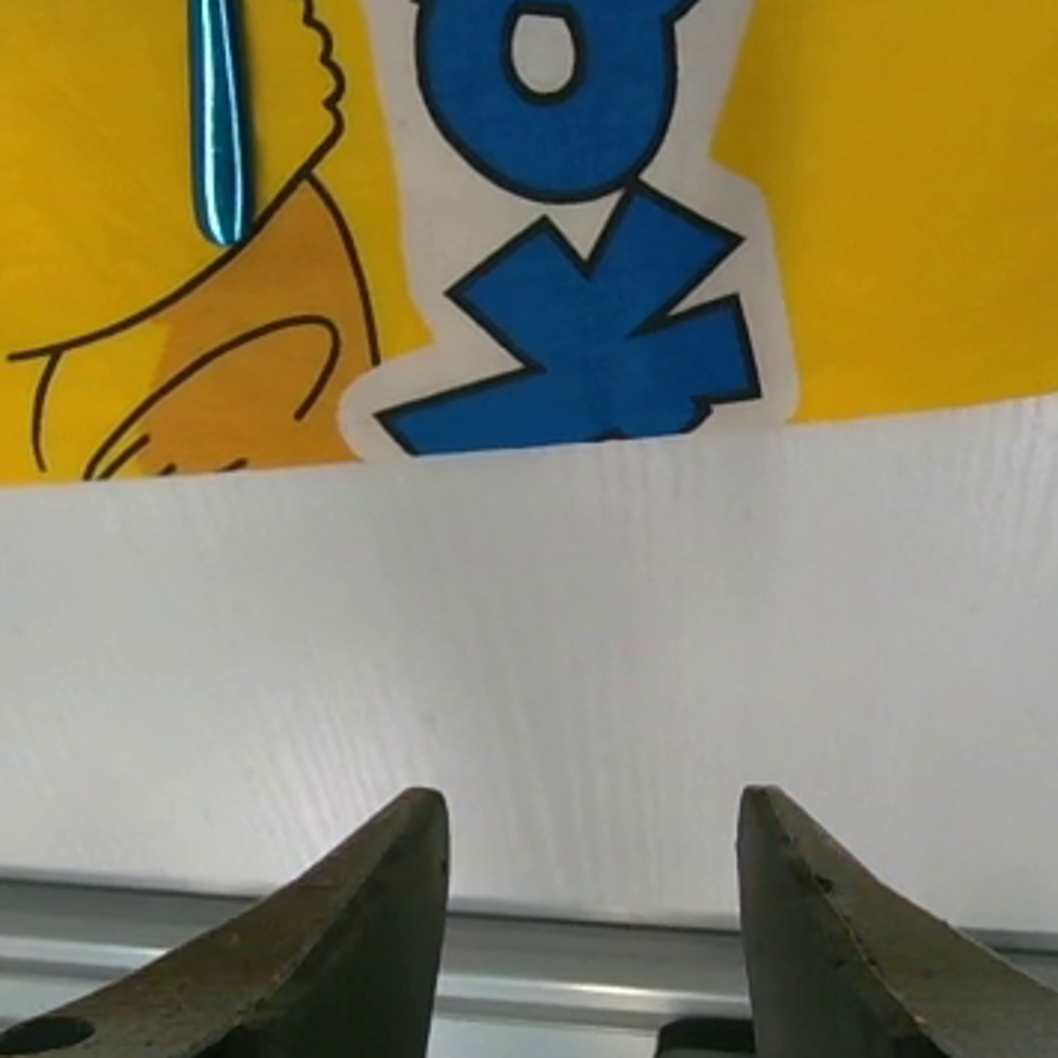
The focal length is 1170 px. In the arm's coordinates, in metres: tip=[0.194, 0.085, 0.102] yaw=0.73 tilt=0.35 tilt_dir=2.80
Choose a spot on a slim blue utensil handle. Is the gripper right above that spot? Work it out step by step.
Slim blue utensil handle: pixel (218, 46)
Spot straight below the gripper: (676, 491)
Gap right in the picture ≈ -0.079 m
Gap up in the picture ≈ 0.077 m
Picture right, in the arm's axes = (cos(yaw), sin(yaw)) = (cos(0.73), sin(0.73)) = (0.745, 0.667)
Picture up, in the arm's axes = (-sin(yaw), cos(yaw)) = (-0.667, 0.745)
Move = gap right × picture right + gap up × picture up = -0.079 × (0.745, 0.667) + 0.077 × (-0.667, 0.745) = (-0.110, 0.005) m
Target = tip + move = (0.194, 0.085) + (-0.110, 0.005) = (0.084, 0.090) m
Distance to move = √((-0.110)² + 0.005²) = 0.110 m
Lined up (within 0.02 m)? 0.110 ≥ 0.02, so no
